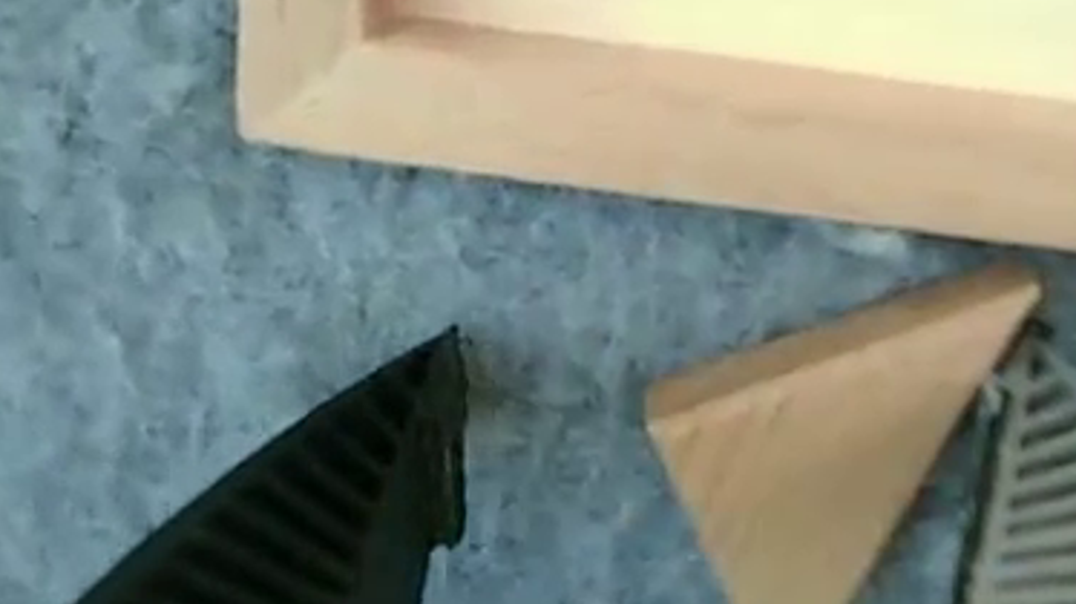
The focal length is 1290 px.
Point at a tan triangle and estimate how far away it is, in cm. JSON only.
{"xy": [798, 444], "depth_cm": 11.4}
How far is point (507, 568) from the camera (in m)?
0.13
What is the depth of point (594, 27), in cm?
10.4
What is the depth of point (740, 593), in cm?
12.3
